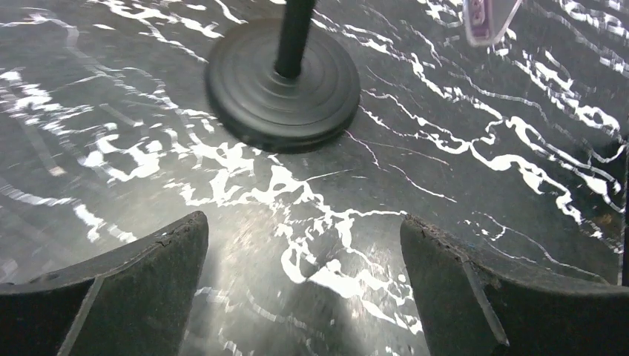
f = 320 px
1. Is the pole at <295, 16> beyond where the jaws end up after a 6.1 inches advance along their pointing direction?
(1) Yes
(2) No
2
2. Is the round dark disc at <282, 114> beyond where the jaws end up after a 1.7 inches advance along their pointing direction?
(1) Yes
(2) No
1
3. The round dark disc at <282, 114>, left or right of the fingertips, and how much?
Left 0.6 inches.
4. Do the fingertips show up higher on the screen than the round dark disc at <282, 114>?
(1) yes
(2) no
2
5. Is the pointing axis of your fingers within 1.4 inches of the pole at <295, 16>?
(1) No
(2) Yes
1
